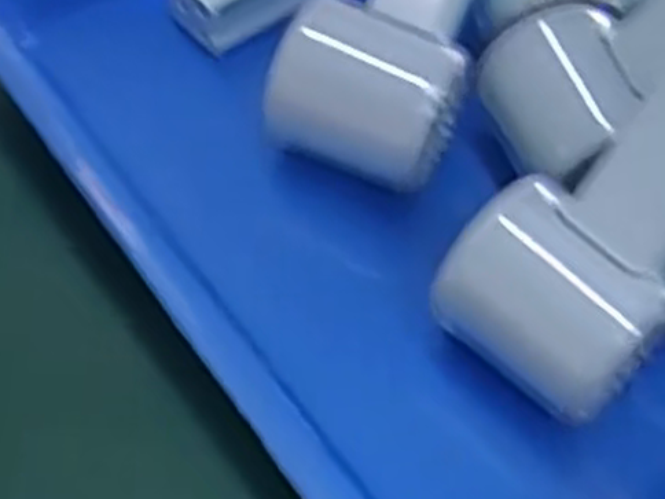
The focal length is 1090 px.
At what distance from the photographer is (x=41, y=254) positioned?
1.316ft

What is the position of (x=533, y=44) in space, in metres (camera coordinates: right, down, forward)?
(0.072, -0.073, 0.385)

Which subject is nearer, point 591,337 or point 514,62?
point 591,337

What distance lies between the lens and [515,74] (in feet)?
1.286

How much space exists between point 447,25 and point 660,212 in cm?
10.6

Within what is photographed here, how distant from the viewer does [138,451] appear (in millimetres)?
379

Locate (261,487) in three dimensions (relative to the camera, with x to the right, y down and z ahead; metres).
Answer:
(-0.022, 0.072, 0.338)

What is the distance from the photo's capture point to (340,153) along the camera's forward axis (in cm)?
38.5

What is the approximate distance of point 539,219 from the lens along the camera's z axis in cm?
32.5

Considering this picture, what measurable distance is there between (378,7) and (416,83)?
3.6 cm

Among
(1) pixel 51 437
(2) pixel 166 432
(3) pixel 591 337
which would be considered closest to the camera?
(3) pixel 591 337

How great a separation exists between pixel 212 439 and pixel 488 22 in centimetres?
17.2

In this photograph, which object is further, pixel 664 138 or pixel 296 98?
pixel 296 98

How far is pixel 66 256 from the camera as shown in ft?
1.280

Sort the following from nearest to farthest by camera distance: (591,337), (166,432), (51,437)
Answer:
1. (591,337)
2. (166,432)
3. (51,437)

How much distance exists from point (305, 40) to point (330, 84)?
18 millimetres

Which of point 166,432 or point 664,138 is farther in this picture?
point 166,432

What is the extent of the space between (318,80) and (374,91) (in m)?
0.020

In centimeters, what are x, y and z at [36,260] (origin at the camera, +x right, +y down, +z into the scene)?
(-11.0, 0.4, 40.5)

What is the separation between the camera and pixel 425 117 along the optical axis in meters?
0.365

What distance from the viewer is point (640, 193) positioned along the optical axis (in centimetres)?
32.8

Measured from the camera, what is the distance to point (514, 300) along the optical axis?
327mm

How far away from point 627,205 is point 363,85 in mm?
94
